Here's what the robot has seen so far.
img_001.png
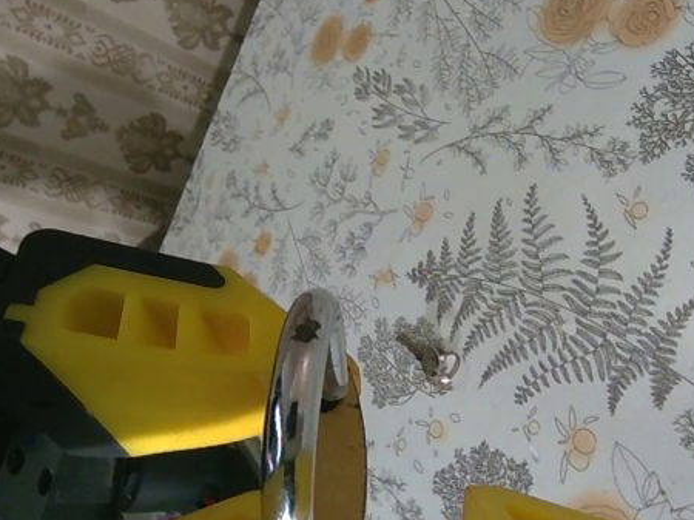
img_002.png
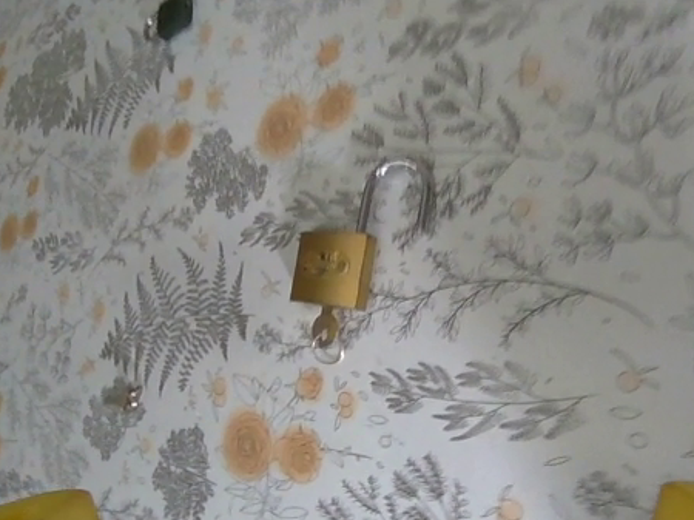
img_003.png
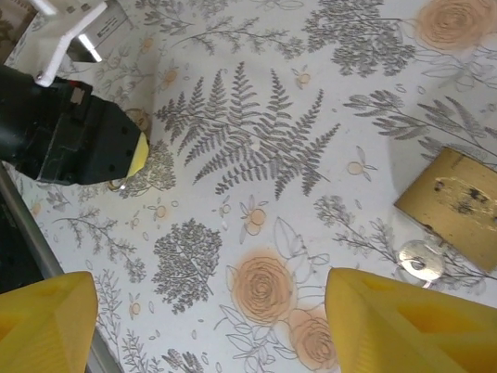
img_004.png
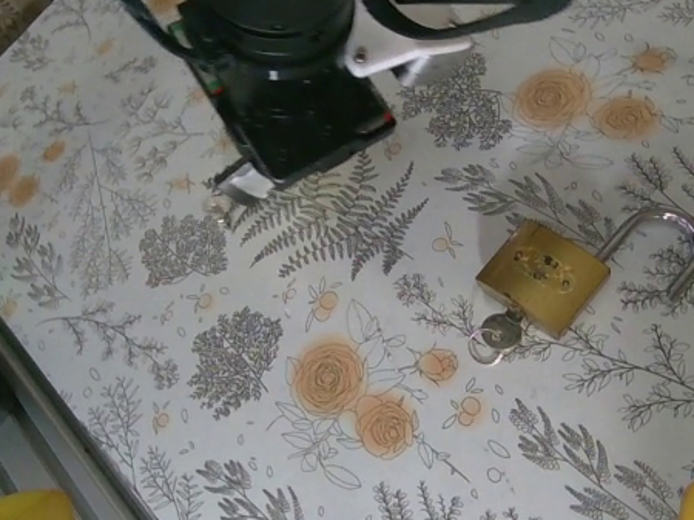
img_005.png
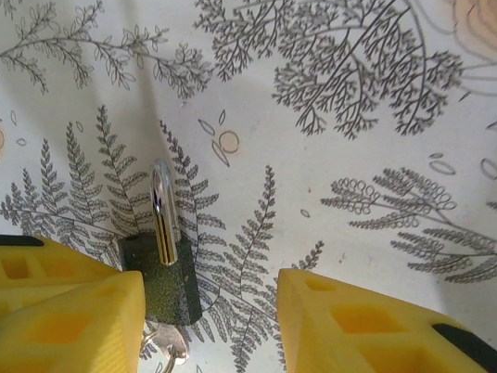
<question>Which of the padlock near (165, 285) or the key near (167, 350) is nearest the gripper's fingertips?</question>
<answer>the padlock</answer>
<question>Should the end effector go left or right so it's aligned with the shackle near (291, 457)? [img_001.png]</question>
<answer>left</answer>
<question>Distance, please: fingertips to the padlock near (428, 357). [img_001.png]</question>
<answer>~0.227 metres</answer>
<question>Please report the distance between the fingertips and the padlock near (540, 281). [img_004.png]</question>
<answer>~0.198 metres</answer>
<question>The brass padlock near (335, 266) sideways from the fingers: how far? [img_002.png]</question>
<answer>left by 0.017 metres</answer>
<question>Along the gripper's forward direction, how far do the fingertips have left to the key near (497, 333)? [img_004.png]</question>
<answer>~0.173 metres</answer>
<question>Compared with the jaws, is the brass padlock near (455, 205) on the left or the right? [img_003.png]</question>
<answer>right</answer>
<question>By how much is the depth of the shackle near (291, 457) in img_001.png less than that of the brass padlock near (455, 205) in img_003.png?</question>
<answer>0.093 metres</answer>
